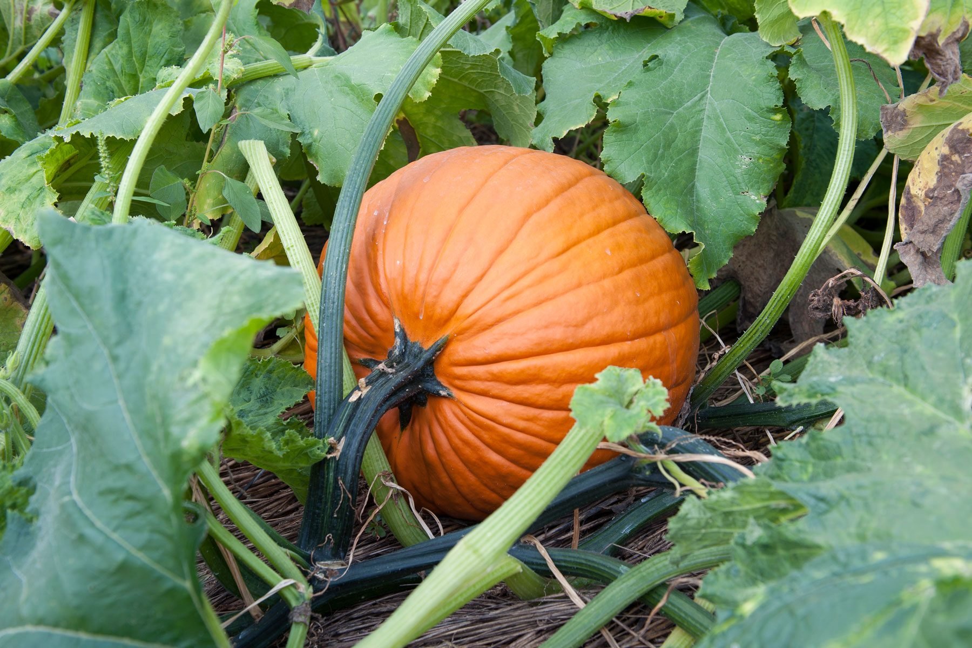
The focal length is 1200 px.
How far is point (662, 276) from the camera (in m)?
1.03
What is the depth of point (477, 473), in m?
1.02
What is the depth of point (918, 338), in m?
0.77
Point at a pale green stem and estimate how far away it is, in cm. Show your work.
Position in the image: (814, 231)
Endpoints: (694, 409), (843, 39)
Apparent size = sqrt((843 - 694)**2 + (409 - 39)**2) = 399 px
Physical size ~ 33.1 cm
Depth = focal length * physical size / apparent size = 1200 * 33.1 / 399 = 99.5 cm
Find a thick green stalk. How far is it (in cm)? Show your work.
Position in the image: (311, 291)
Endpoints: (250, 143), (410, 542)
Apparent size = sqrt((410 - 250)**2 + (542 - 143)**2) = 430 px
Physical size ~ 35.6 cm
Depth = focal length * physical size / apparent size = 1200 * 35.6 / 430 = 99.3 cm
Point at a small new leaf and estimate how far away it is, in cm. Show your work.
Position in the image: (619, 403)
Endpoints: (571, 406), (667, 400)
Apparent size = sqrt((667 - 571)**2 + (406 - 400)**2) = 96 px
Physical size ~ 6.3 cm
Depth = focal length * physical size / apparent size = 1200 * 6.3 / 96 = 78.8 cm
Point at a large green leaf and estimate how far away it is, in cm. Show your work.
Position in the image: (701, 135)
Endpoints: (701, 14), (703, 287)
Apparent size = sqrt((703 - 701)**2 + (287 - 14)**2) = 273 px
Physical size ~ 24.2 cm
Depth = focal length * physical size / apparent size = 1200 * 24.2 / 273 = 106.4 cm
